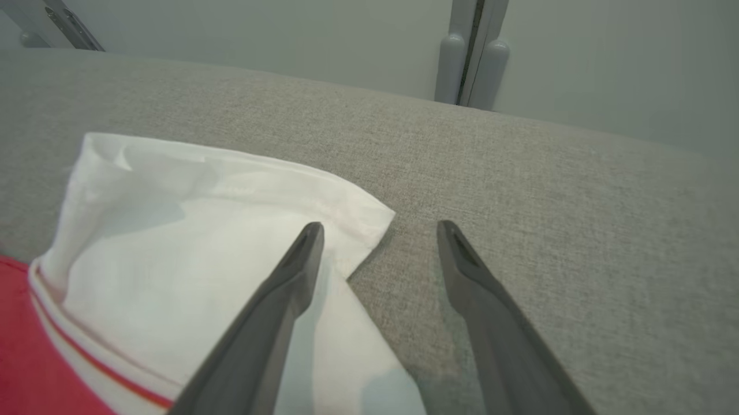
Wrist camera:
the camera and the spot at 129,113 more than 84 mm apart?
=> Yep.
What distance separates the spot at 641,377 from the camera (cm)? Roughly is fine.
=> ~11 cm.
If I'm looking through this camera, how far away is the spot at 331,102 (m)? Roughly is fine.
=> ~0.21 m.
